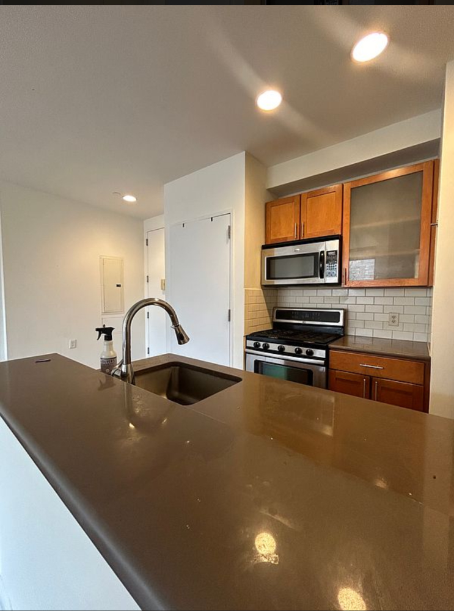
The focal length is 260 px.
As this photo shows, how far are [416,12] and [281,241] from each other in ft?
5.27

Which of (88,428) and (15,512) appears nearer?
(88,428)

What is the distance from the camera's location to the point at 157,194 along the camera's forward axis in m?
3.41

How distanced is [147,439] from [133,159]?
265 centimetres

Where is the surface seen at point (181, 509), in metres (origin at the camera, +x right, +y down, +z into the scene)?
(-0.07, 0.33, 0.42)

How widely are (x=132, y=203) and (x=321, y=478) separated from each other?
4.01 metres

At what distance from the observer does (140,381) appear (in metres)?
1.35

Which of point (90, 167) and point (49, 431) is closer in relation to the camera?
point (49, 431)

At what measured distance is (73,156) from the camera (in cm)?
246

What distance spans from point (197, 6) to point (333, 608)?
1.89m

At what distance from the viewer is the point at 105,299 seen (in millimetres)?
3998

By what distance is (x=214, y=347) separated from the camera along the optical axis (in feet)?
8.82

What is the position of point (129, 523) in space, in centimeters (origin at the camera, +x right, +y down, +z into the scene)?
(-15, 33, 40)

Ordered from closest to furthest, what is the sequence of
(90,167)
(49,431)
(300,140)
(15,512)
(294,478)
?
(294,478) → (49,431) → (15,512) → (300,140) → (90,167)

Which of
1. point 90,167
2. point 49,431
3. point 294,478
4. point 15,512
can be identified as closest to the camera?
point 294,478

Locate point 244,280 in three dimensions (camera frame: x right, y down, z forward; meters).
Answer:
(0.17, -0.23, 2.46)

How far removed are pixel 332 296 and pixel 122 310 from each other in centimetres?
317

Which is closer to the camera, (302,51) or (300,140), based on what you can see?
(302,51)

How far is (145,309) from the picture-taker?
170 inches

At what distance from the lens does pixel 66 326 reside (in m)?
3.57

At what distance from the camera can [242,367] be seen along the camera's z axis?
250 cm

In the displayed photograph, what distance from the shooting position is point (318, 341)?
2.12m

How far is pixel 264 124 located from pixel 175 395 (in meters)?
2.02
